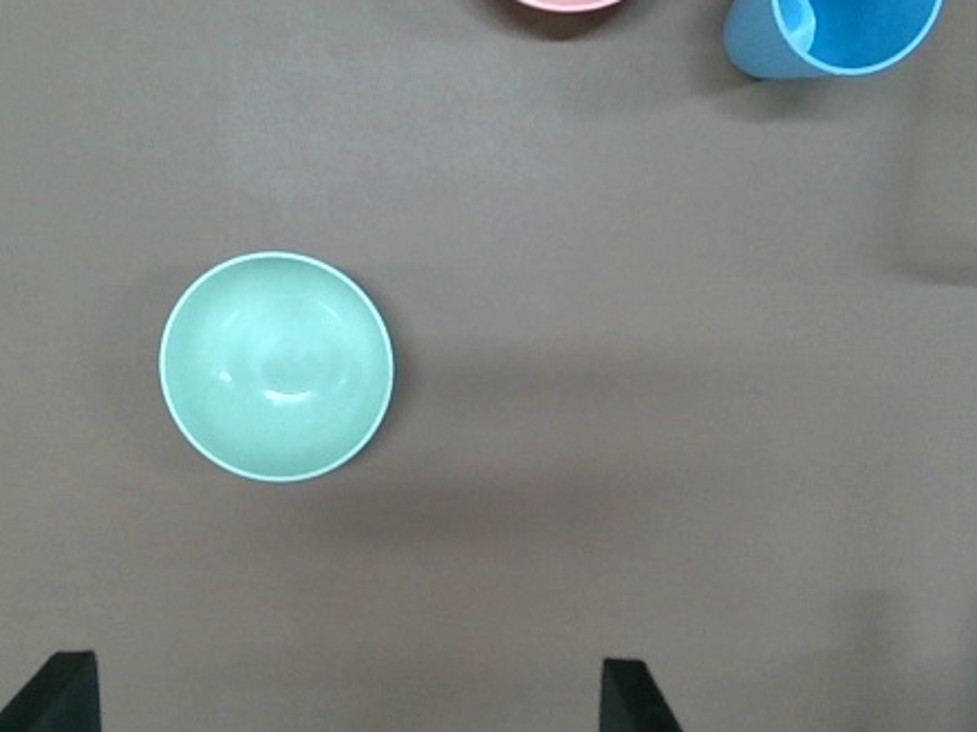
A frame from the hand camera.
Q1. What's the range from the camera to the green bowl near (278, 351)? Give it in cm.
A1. 53.9 centimeters, roughly.

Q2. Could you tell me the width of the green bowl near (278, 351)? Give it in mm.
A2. About 137 millimeters.

